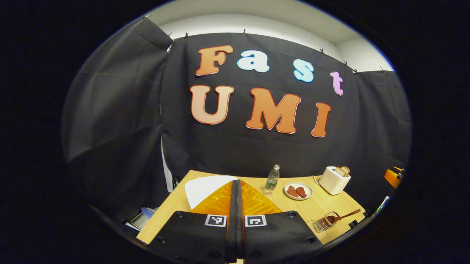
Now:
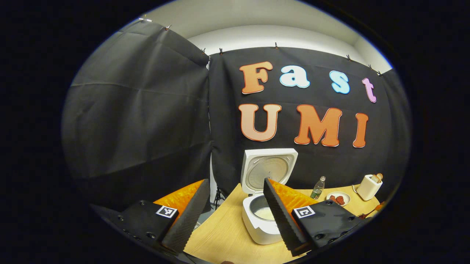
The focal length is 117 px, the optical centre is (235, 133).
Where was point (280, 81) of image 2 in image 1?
[237, 64]
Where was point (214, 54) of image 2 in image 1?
[178, 38]
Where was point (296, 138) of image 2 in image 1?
[248, 122]
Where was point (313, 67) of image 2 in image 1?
[277, 54]
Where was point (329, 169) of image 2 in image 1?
[284, 157]
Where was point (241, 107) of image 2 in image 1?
[192, 88]
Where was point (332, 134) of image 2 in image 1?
[288, 121]
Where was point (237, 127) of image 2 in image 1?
[188, 110]
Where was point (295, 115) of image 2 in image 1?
[248, 98]
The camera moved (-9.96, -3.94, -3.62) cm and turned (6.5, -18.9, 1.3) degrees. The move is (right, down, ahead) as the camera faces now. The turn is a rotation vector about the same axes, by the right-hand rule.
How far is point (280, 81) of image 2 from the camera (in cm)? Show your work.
In image 1: (237, 64)
Lens distortion: too large to triangulate
Estimated depth ≈ 78.6 cm
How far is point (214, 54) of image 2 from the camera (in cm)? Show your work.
In image 1: (178, 38)
Lens distortion: too large to triangulate
Estimated depth ≈ 100.0 cm
